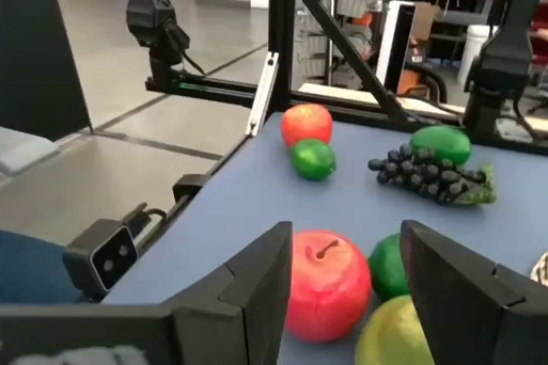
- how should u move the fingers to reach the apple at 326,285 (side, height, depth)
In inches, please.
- 0.0 inches to the left, then 3.8 inches down, then 3.8 inches forward
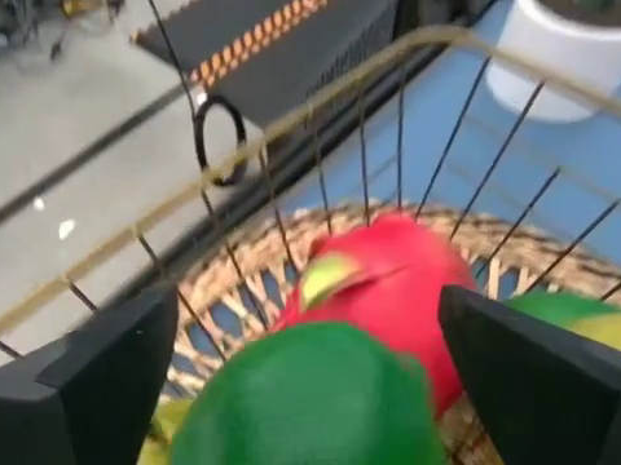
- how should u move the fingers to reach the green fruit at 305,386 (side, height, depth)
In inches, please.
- 0.0 inches to the left, then 0.8 inches down, then 0.2 inches back
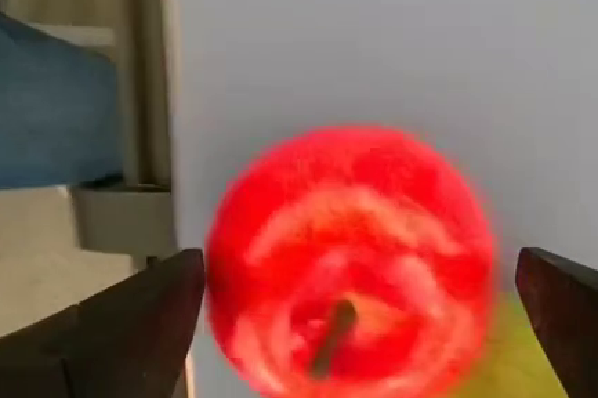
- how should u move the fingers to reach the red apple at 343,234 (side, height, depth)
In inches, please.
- 0.2 inches to the left, then 0.5 inches up, then 0.4 inches back
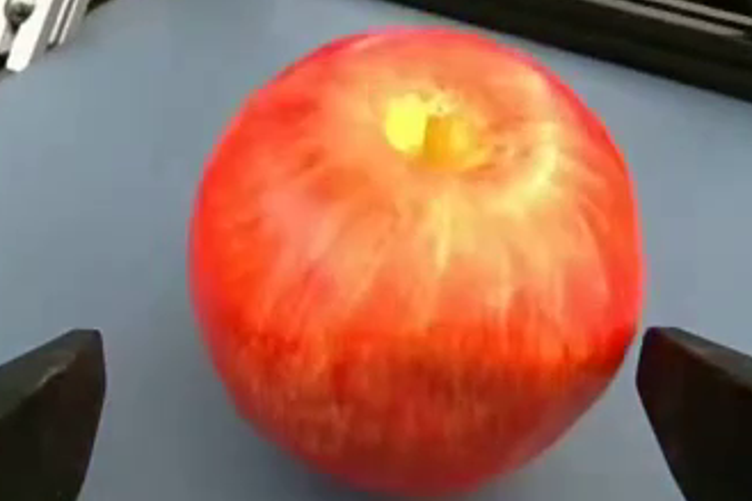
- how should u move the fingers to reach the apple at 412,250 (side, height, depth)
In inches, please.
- 0.1 inches to the right, then 0.8 inches up, then 0.4 inches back
